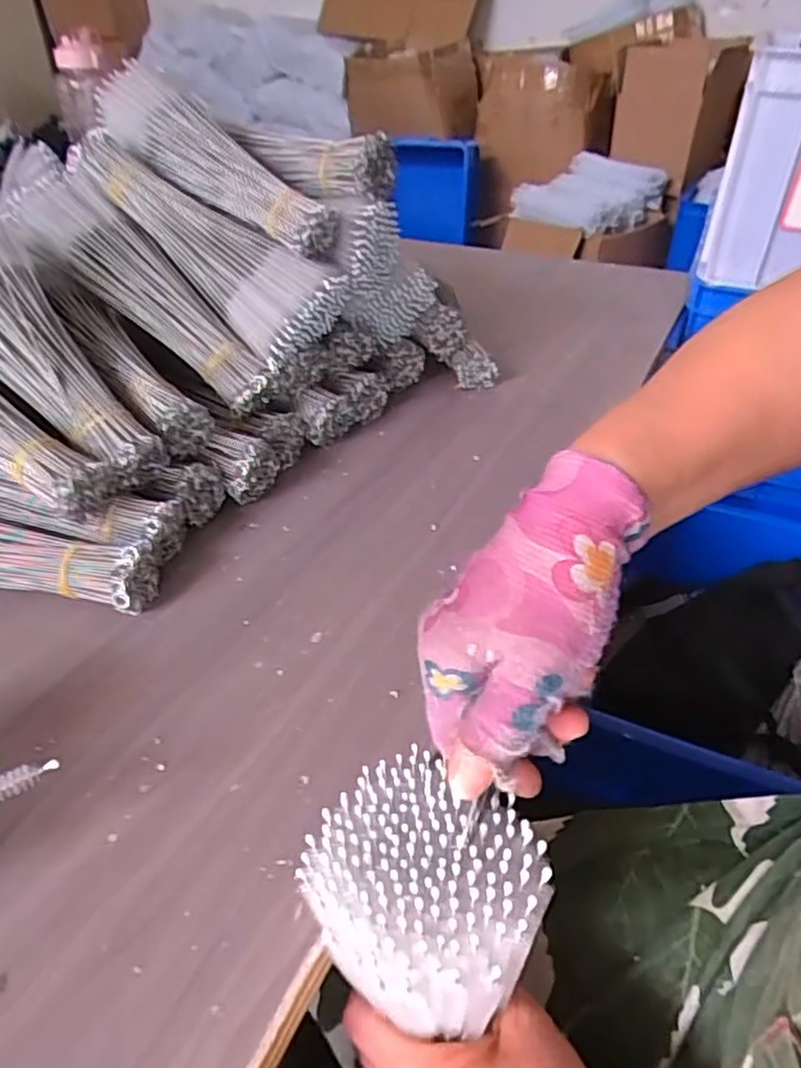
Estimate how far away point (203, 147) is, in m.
0.56
